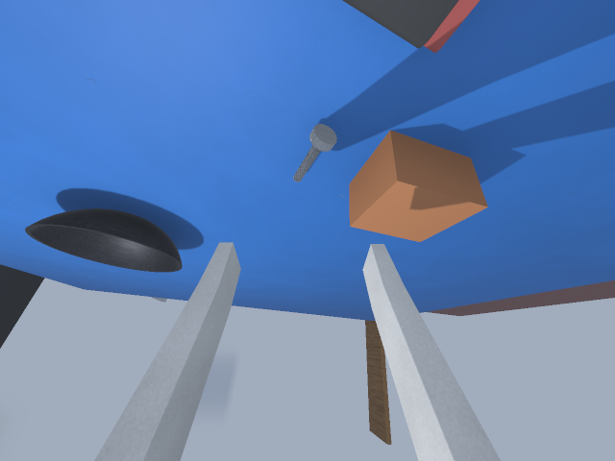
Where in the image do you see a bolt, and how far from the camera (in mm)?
[321,141], 117 mm

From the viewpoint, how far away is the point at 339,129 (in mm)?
125

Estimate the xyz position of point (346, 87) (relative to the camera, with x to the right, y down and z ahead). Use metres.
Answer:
(0.018, -0.067, 0.105)

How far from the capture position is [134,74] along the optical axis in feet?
0.350

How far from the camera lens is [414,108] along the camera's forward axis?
11.1cm

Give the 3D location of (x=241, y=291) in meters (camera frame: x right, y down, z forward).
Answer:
(-0.168, 0.156, 0.567)

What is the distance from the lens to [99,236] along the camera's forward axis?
0.266 m

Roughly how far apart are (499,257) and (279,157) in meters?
0.282

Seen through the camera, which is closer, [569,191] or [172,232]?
[569,191]

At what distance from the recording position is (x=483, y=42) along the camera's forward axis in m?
0.086

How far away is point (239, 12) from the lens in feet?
0.275

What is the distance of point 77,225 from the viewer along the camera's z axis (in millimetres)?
185

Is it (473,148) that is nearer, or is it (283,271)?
(473,148)

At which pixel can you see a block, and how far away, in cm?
[413,189], 11.1 cm

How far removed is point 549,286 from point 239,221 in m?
0.467

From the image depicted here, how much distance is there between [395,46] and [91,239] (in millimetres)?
349

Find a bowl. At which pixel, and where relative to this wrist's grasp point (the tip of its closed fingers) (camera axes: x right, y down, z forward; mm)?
(108,244), offset (-245, 4, 169)

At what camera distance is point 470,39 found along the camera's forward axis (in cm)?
8.5

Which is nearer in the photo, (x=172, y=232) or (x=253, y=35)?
(x=253, y=35)

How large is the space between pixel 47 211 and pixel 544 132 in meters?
0.434
